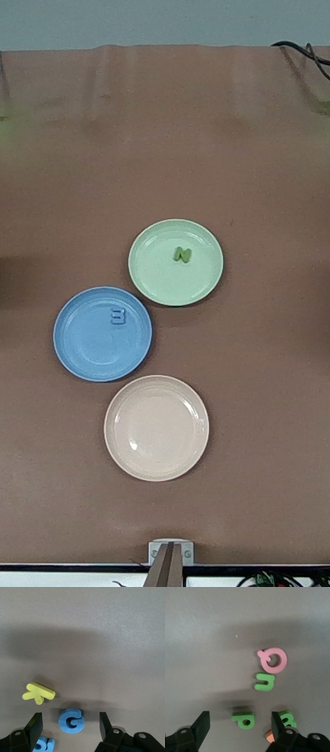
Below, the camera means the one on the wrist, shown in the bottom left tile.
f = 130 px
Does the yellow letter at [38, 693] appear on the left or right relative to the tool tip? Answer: left
